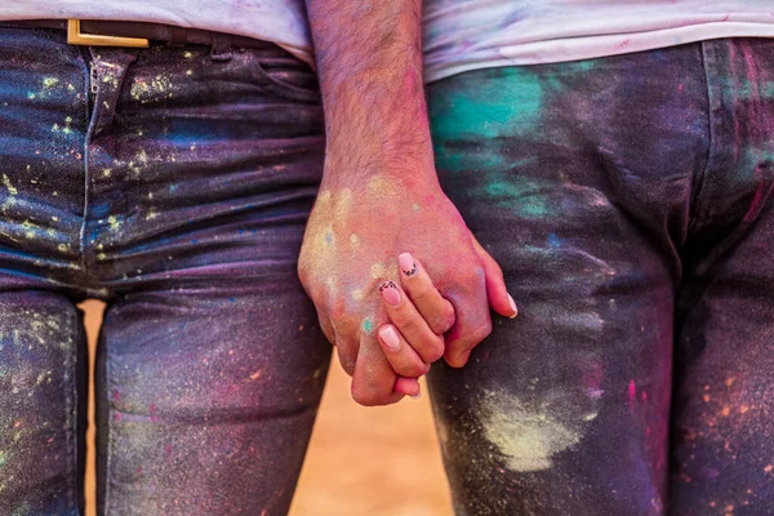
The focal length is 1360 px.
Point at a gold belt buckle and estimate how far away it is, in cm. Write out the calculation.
Location: (99, 39)
Endpoints: (67, 32), (148, 45)
Size in the image = sqrt((148 - 67)^2 + (45 - 32)^2) = 82 px
Actual size: about 5.2 cm
Depth = focal length * actual size / size in the image = 1360 * 5.2 / 82 = 86.2 cm
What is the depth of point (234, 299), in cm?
91.5
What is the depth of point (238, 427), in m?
0.91
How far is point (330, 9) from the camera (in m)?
0.90
